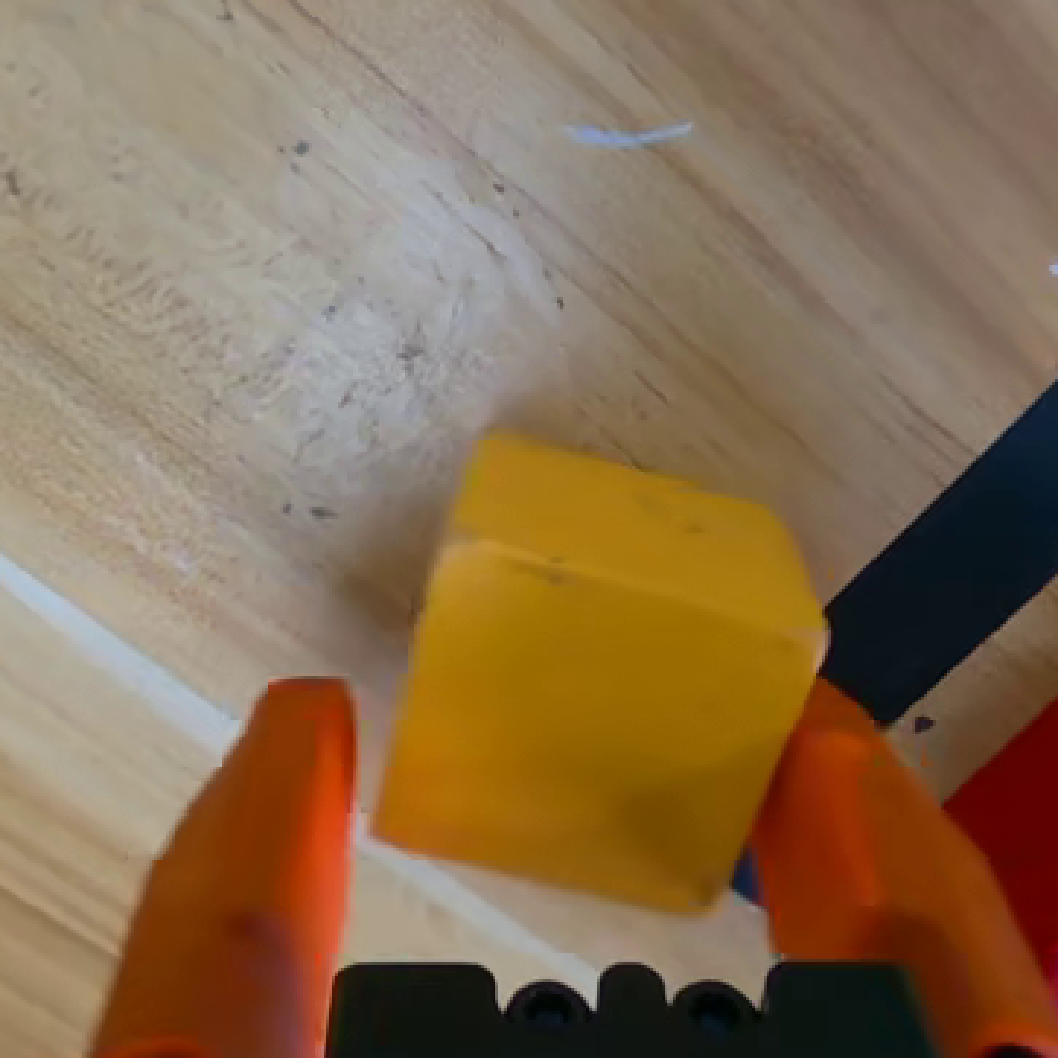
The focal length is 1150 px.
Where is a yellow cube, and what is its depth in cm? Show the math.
Position in the image: (622, 628)
Endpoints: (418, 630), (787, 731)
Size in pixels = √((787 - 418)² + (731 - 630)²) = 383 px
Real size ≈ 3.9 cm
Distance from the camera = focal length × real size / size in pixels = 1150 × 3.9 / 383 = 11.7 cm
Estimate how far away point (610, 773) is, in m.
0.120
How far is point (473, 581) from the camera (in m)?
0.114
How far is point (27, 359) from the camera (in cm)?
14.8
